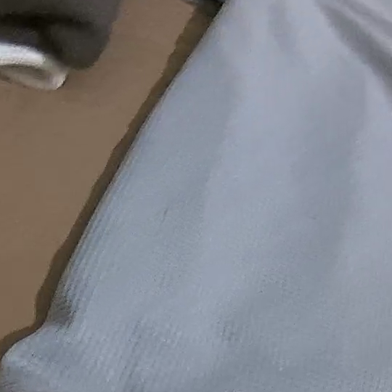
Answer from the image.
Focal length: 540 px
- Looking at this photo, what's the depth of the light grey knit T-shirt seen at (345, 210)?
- 10.2 inches.
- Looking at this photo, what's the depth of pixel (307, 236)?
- 9.4 inches.
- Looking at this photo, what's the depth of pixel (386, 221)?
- 10.4 inches.
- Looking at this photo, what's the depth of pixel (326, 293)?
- 8.7 inches.
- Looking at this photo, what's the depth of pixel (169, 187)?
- 9.1 inches.
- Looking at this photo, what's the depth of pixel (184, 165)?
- 9.5 inches.
